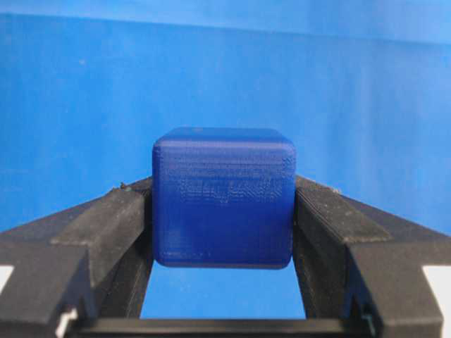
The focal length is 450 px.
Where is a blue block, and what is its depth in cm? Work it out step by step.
Position in the image: (223, 189)
Edges: (153, 196), (294, 199)
Size in pixels = √((294 - 153)² + (199 - 196)²) = 141 px
True size ≈ 4.2 cm
Distance from the camera = focal length · true size / size in pixels = 450 · 4.2 / 141 = 13.4 cm
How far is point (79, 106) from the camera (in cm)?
38.5
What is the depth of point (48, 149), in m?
0.384
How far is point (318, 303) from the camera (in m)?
0.126
